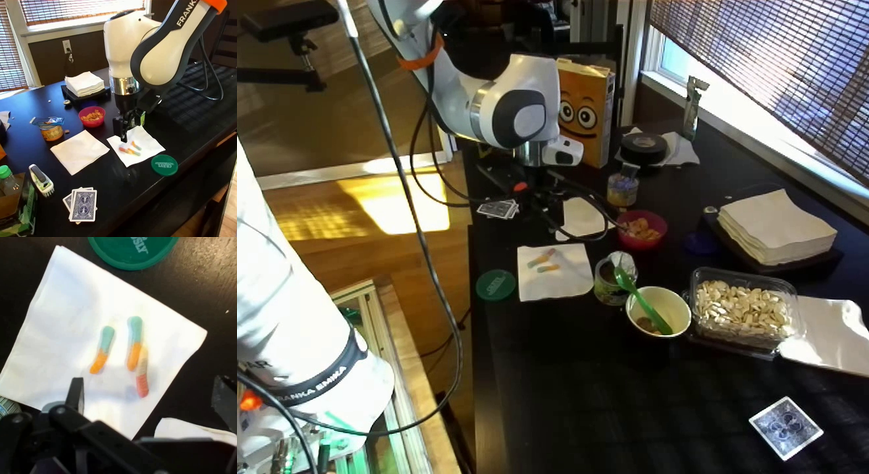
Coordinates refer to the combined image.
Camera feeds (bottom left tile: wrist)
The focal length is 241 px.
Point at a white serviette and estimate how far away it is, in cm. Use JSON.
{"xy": [50, 345], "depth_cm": 25.4}
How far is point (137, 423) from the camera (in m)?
0.275
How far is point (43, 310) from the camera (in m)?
0.244
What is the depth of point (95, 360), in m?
0.255
